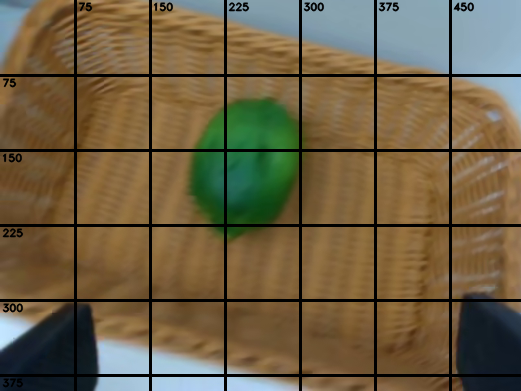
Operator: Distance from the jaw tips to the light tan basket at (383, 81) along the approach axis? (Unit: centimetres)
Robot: 20.3 cm
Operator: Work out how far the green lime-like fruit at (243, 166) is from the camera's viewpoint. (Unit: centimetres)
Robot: 26.1 cm
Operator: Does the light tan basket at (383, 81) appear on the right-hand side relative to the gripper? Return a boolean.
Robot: true
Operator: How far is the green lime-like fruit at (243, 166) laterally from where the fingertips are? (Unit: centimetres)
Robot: left: 1.3 cm
